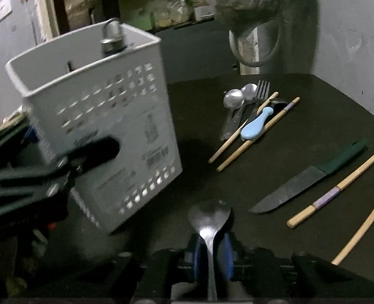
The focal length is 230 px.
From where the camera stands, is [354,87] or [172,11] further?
[172,11]

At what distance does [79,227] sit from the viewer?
0.207 m

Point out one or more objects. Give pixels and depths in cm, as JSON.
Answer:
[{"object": "dark table", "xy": [316, 109], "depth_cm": 33.2}, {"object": "green-handled knife", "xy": [307, 180], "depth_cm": 20.0}, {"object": "metal spoon", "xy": [210, 216], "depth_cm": 17.1}, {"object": "light blue handle", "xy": [256, 125], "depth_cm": 28.2}, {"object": "holder", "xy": [102, 125], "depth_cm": 16.2}]

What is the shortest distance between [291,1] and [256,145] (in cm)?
41.2

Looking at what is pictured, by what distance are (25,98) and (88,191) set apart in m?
0.088

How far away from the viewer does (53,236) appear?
20.1cm

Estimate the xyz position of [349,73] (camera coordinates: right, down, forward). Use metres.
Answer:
(0.315, -0.171, 0.355)

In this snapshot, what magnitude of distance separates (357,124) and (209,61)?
0.952m

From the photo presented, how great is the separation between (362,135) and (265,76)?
1.026 feet

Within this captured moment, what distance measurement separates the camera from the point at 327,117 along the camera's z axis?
305 mm

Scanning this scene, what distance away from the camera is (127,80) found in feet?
0.539

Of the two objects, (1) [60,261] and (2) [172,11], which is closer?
(1) [60,261]

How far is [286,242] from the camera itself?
0.496 feet

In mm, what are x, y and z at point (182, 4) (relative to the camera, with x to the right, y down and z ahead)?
(-78, -1278, 1667)

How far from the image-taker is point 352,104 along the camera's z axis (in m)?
0.339

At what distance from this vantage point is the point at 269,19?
0.446 m

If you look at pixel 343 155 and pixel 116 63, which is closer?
pixel 116 63

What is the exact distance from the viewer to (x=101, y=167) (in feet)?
0.563
